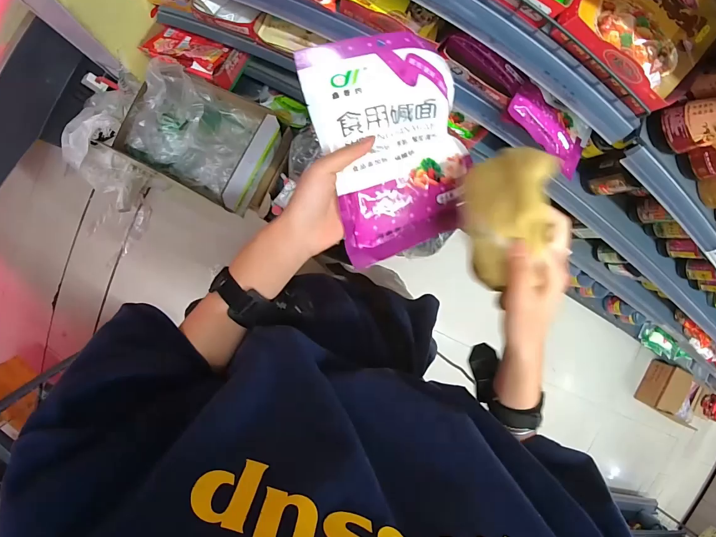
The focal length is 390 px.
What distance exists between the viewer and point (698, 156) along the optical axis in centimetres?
34.1

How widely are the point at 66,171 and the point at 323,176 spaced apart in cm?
140.1

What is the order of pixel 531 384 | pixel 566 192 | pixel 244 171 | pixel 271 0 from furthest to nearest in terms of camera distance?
pixel 244 171, pixel 566 192, pixel 271 0, pixel 531 384

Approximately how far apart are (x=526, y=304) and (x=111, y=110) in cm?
123.0

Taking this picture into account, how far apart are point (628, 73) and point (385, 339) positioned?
419 millimetres

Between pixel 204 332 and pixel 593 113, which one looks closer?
pixel 204 332

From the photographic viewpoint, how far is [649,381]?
1.56 meters

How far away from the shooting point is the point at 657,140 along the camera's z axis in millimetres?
363

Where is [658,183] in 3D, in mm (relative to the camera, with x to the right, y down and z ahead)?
(416, -122, 408)

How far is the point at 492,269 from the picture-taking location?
27.6cm

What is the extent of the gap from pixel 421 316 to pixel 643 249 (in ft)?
1.94

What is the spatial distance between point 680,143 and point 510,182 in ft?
0.98

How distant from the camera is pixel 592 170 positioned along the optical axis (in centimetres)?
61.4

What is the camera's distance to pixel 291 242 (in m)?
0.33

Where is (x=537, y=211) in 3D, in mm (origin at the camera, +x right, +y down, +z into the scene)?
(136, -44, 267)

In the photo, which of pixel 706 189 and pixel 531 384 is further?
pixel 706 189

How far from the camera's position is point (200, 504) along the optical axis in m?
0.16

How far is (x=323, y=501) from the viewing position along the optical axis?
0.618 ft

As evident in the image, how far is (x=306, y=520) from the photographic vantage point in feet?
0.57

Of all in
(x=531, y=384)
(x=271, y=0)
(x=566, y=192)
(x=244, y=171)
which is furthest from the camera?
(x=244, y=171)

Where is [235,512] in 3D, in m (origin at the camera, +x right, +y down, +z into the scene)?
(-0.068, 0.126, 0.164)

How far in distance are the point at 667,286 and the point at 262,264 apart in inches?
38.87

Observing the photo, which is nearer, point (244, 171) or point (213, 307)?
point (213, 307)
